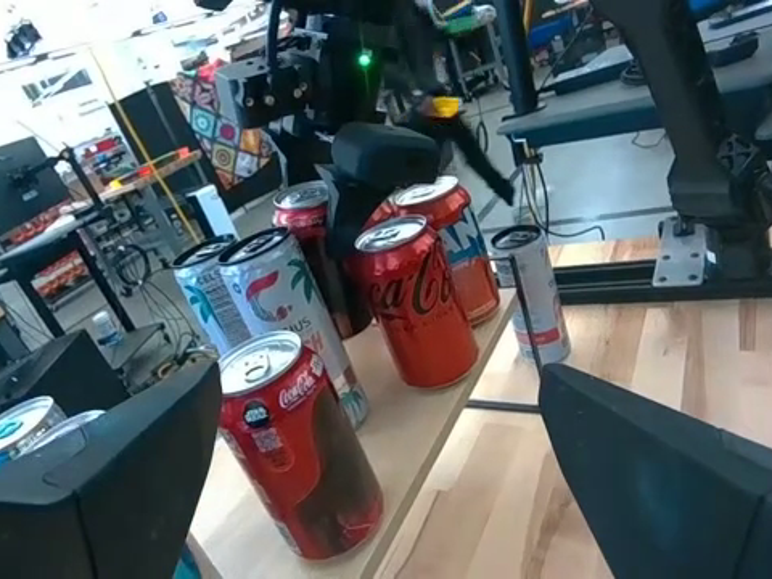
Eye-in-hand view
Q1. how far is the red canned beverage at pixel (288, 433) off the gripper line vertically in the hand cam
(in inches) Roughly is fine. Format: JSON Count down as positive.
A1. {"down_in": 4}

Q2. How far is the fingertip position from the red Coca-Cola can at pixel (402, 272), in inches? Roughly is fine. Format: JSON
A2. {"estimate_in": 10}

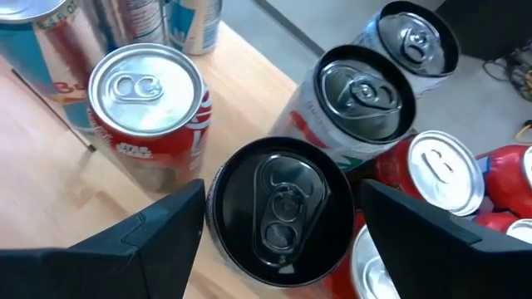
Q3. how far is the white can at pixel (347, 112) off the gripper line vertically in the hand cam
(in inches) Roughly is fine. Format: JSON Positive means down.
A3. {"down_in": -1}

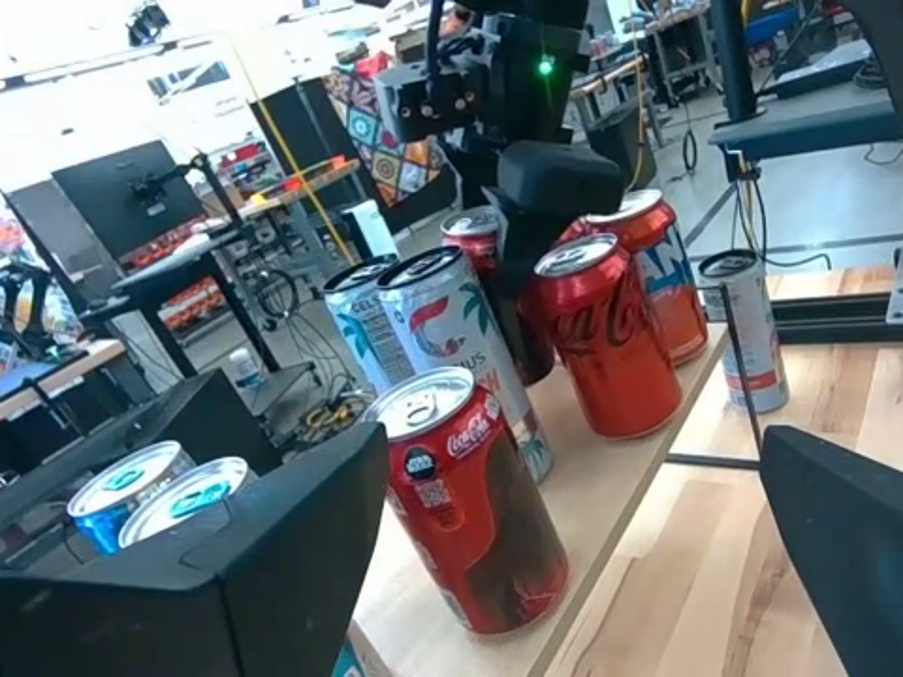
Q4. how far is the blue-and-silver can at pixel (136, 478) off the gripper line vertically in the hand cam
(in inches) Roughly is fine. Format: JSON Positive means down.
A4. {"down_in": 4}

